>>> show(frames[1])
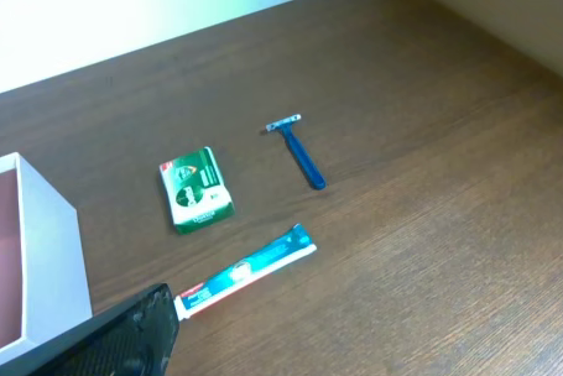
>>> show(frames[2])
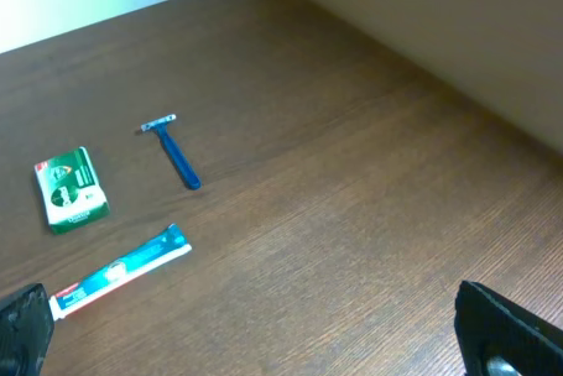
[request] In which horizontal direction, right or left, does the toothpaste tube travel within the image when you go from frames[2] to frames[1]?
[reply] right
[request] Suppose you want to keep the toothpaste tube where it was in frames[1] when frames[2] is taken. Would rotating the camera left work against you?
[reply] no
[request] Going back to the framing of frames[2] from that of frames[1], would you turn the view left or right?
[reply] right
